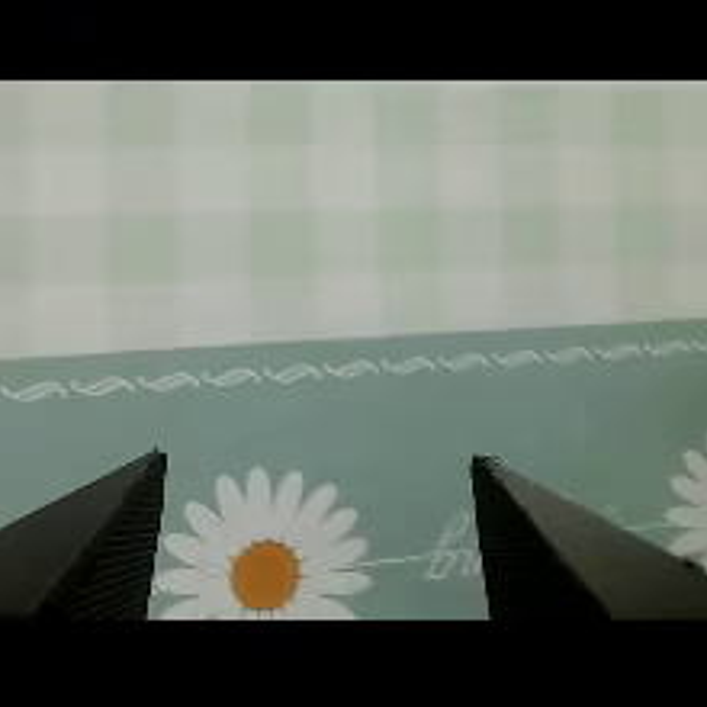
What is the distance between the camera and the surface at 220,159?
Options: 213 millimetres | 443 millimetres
443 millimetres
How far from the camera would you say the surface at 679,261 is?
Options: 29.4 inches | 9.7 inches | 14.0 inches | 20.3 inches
20.3 inches
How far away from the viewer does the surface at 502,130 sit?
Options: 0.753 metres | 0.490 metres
0.490 metres
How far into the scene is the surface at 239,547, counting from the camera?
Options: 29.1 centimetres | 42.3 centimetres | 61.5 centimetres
42.3 centimetres
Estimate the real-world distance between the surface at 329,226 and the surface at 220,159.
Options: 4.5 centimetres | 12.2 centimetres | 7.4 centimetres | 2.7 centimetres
7.4 centimetres
